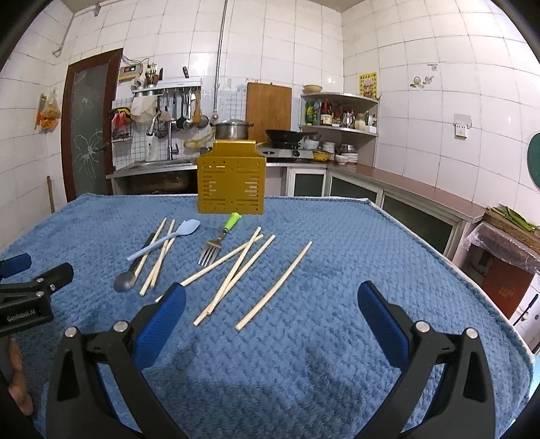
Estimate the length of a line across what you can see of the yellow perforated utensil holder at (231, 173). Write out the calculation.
True size ≈ 14.9 cm
Edge pixels: (197, 176), (265, 177)
Apparent size = sqrt((265 - 197)^2 + (177 - 176)^2) = 68 px
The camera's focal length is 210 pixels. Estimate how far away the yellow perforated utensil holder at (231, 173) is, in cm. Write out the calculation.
Depth = focal length * true size / apparent size = 210 * 14.9 / 68 = 46.0 cm
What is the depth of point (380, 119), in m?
1.507
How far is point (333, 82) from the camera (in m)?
1.786
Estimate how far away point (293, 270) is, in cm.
28.3
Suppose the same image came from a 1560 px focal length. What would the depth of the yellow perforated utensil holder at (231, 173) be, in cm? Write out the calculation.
Depth = focal length * true size / apparent size = 1560 * 14.9 / 68 = 341.8 cm
